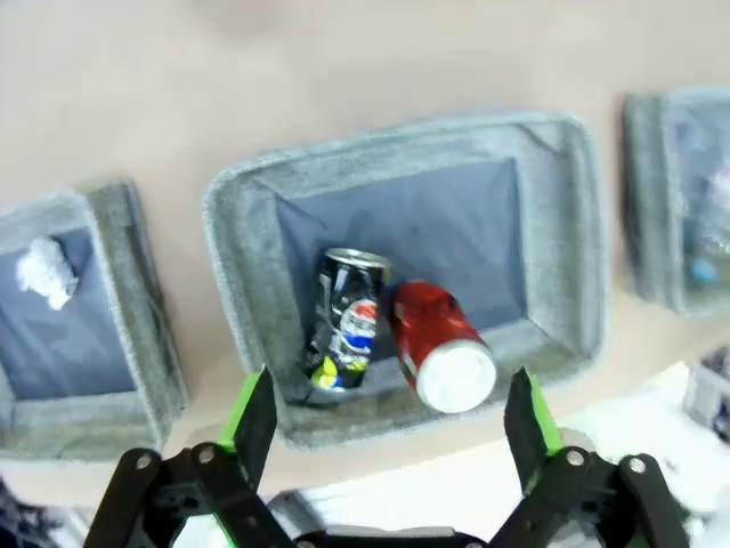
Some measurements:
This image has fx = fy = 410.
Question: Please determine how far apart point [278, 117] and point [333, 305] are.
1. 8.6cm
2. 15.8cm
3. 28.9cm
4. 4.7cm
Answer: 2. 15.8cm

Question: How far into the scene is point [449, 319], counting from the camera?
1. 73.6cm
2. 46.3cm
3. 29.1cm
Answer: 3. 29.1cm

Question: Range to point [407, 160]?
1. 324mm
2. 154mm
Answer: 1. 324mm

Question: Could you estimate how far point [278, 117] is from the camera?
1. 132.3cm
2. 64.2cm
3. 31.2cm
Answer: 3. 31.2cm

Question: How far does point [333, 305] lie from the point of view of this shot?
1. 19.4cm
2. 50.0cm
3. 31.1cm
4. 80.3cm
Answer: 3. 31.1cm

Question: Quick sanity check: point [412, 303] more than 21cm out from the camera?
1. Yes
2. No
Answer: 1. Yes

